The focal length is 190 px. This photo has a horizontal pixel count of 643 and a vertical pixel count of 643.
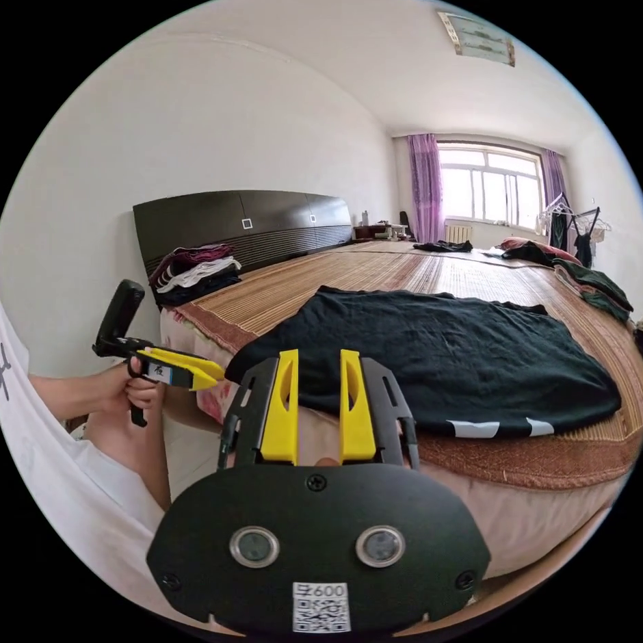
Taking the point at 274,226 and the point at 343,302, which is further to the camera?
the point at 274,226

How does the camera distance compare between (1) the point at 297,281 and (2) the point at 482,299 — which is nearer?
(2) the point at 482,299

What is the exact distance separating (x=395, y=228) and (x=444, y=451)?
4142 mm

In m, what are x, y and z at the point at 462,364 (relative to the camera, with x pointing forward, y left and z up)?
(0.340, -0.297, -0.088)

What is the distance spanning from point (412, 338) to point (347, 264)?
3.479ft

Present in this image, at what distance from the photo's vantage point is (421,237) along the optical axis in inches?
199.55

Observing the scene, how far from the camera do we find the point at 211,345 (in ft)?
1.85

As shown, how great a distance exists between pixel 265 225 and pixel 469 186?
19.111 feet

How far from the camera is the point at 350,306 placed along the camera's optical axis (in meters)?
0.66

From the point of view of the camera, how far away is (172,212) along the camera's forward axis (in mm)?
1280

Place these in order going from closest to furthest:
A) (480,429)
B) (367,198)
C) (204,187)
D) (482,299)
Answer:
(480,429)
(482,299)
(204,187)
(367,198)

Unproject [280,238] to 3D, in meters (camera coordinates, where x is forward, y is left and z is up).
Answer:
(2.273, 0.514, 1.039)

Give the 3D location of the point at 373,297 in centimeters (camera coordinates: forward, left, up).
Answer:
(70.2, -19.4, 8.8)

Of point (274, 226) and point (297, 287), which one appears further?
point (274, 226)

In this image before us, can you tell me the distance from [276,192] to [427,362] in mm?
2599

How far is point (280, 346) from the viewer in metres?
0.48

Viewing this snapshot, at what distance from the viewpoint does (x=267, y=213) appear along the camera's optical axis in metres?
2.08

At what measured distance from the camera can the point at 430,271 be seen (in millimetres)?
1037

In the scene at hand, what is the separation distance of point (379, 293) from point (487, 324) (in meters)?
0.40

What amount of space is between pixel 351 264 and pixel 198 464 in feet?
6.17

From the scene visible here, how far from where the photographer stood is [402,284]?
874 mm

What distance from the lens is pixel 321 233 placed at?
9.377 ft

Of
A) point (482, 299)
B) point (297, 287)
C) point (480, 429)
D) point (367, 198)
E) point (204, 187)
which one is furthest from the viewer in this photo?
point (367, 198)
